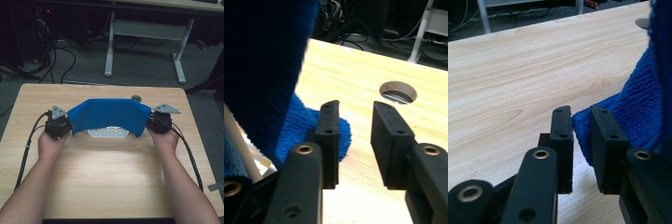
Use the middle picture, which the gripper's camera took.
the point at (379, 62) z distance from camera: 32.4 cm
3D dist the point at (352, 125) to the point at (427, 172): 16.8 cm
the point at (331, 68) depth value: 31.3 cm
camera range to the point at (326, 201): 16.8 cm
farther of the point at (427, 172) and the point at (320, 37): the point at (320, 37)
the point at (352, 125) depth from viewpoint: 22.9 cm
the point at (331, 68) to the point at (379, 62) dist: 7.9 cm
